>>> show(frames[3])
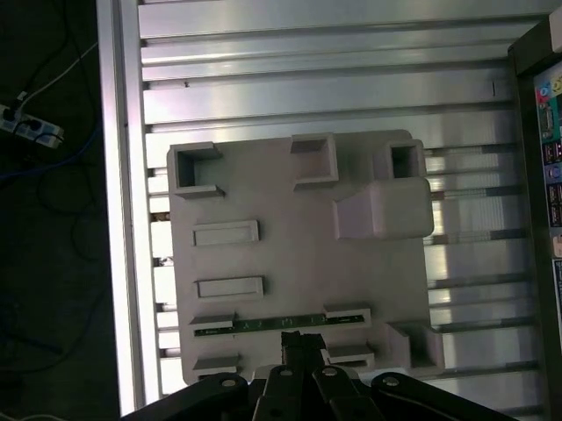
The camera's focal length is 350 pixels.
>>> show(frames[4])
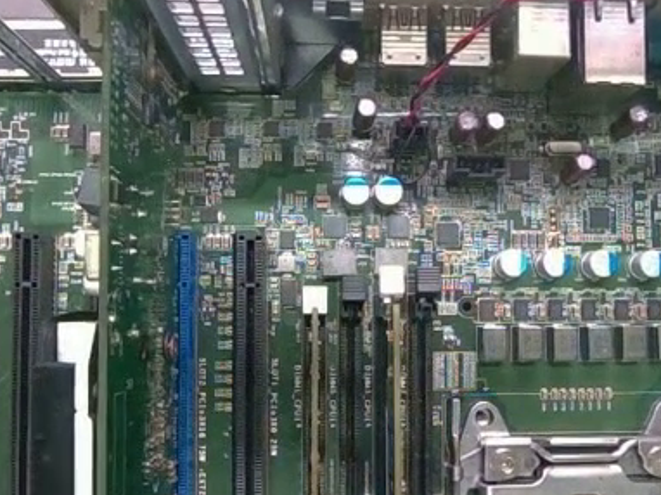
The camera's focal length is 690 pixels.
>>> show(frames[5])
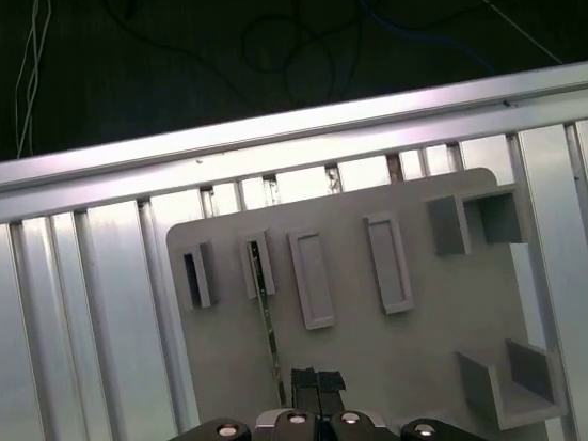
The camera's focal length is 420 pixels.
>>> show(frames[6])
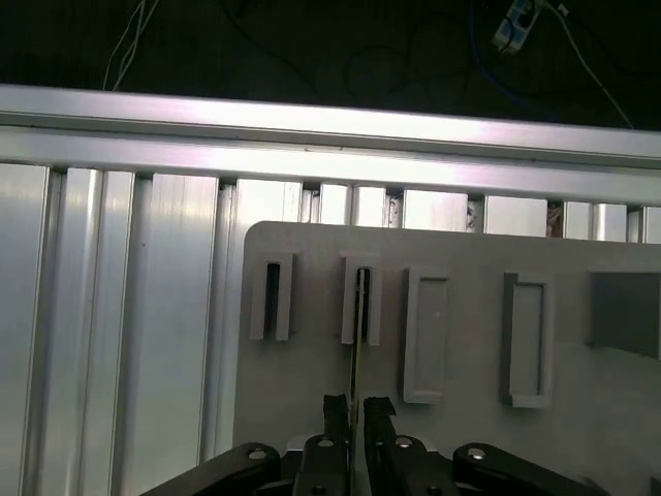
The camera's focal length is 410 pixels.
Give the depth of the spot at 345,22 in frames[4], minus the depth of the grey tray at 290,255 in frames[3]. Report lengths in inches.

-4.2 inches.

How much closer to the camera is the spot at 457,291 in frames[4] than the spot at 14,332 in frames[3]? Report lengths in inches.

35.4 inches.

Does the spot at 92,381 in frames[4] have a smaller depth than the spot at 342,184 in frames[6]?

Yep.

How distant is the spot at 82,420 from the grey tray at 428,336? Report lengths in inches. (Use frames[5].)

8.6 inches.

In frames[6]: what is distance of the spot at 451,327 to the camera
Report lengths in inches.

7.3 inches.

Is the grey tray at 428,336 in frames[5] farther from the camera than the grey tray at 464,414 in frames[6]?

Yep.

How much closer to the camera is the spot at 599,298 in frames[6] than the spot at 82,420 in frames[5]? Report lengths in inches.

2.8 inches.

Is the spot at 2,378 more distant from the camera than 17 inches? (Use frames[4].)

Nope.

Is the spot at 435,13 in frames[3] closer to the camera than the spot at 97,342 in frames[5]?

Nope.

